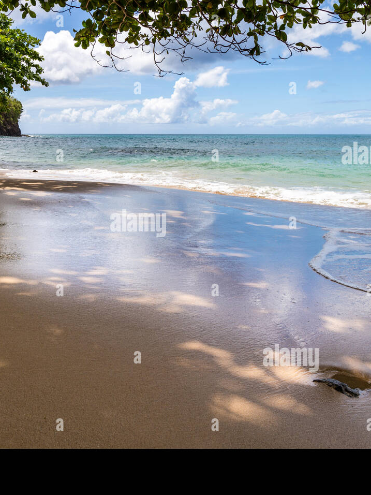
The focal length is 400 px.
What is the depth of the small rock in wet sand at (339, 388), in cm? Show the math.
Edge pixels: (317, 378), (359, 395)
Real span ≈ 28.7 cm
Span in the image = √((359 − 317)² + (395 − 378)²) = 45 px
Depth = focal length × real span ÷ span in the image = 400 × 28.7 ÷ 45 = 255.1 cm
